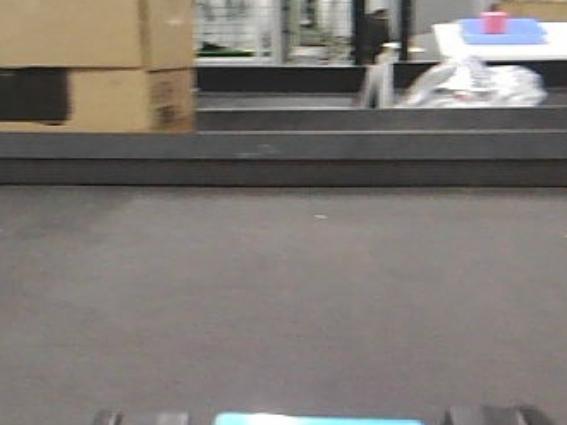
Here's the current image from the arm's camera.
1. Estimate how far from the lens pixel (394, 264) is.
0.914 m
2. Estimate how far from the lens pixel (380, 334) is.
0.772 m
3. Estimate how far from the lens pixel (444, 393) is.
0.681 m
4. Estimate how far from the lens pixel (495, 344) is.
0.747 m
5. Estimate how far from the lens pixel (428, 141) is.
1.103 m
